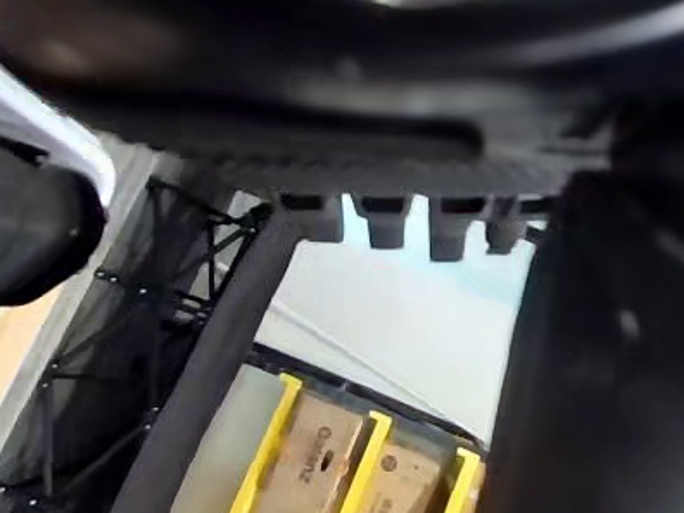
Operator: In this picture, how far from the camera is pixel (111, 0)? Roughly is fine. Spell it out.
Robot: two inches
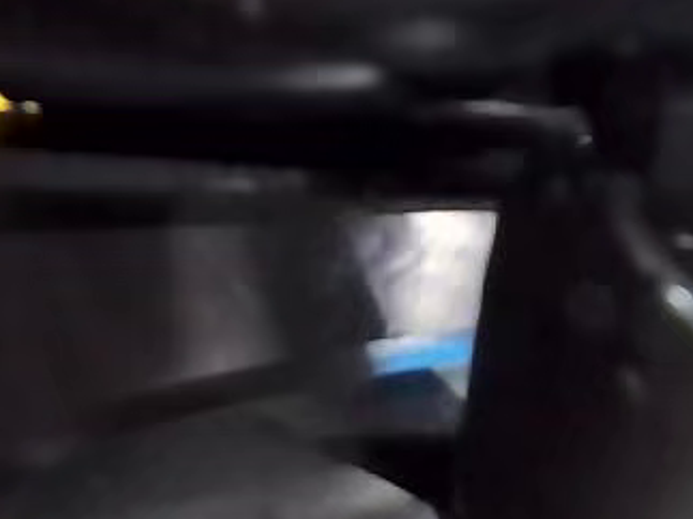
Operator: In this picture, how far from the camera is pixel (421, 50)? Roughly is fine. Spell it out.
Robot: two inches
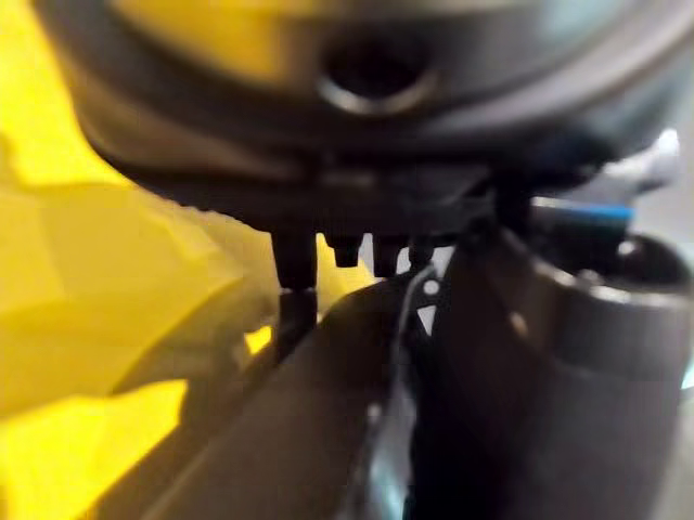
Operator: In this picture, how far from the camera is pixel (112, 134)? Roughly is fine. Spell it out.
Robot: two inches
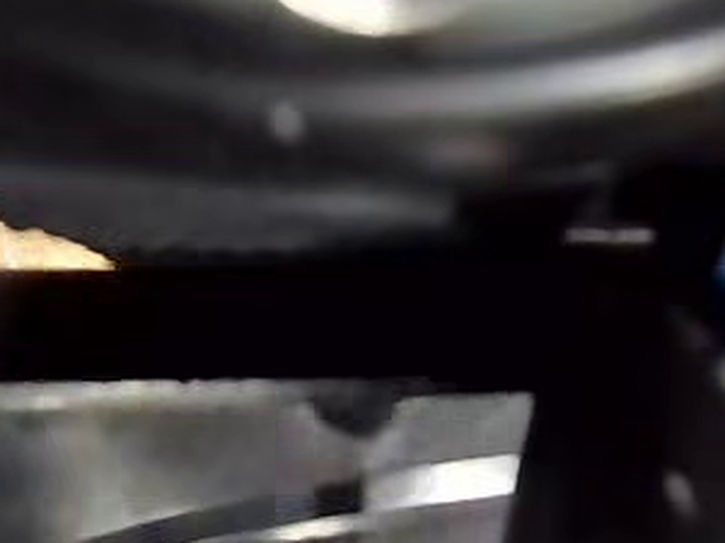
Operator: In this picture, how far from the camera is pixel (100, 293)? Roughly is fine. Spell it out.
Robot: three inches
